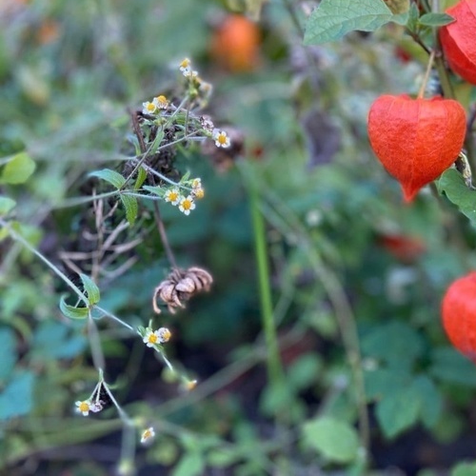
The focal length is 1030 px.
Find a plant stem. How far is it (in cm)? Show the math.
Position in the image: (264, 283)
Edges: (248, 172), (277, 384)
Span in pixels = sqrt((277 - 248)^2 + (384 - 172)^2) = 214 px
Actual span: about 13.2 cm
Distance from the camera = focal length * actual span / span in pixels = 1030 * 13.2 / 214 = 63.5 cm
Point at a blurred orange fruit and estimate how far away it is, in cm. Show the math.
Position in the image: (236, 44)
Edges: (236, 14), (236, 70)
Span in pixels = 70 - 14 = 56 px
Actual span: about 5.3 cm
Distance from the camera = focal length * actual span / span in pixels = 1030 * 5.3 / 56 = 97.5 cm
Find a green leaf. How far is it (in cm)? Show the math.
Position in the image: (347, 14)
Edges: (306, 25), (407, 13)
Span in pixels = sqrt((407 - 306)^2 + (25 - 13)^2) = 102 px
Actual span: about 4.3 cm
Distance from the camera = focal length * actual span / span in pixels = 1030 * 4.3 / 102 = 43.4 cm
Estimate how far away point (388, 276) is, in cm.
81.3
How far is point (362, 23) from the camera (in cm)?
43.5
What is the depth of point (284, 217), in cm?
68.5
